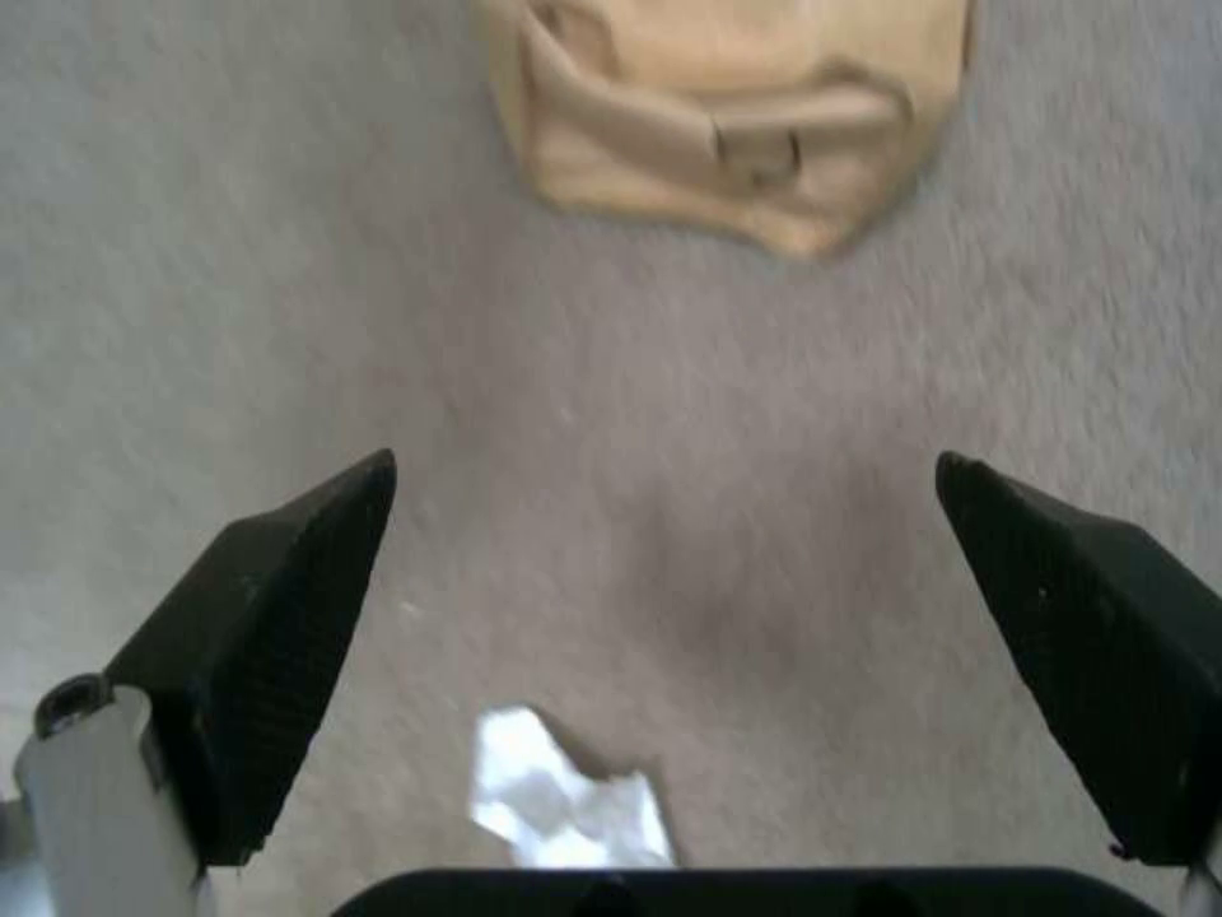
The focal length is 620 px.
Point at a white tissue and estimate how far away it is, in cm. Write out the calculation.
Location: (568, 804)
Endpoints: (471, 787), (653, 787)
Apparent span = 653 - 471 = 182 px
Real span ≈ 6.9 cm
Distance from the camera = focal length × real span / apparent span = 620 × 6.9 / 182 = 23.5 cm
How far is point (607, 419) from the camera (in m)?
0.25
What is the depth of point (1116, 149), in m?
0.25
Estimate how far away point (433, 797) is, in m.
0.23
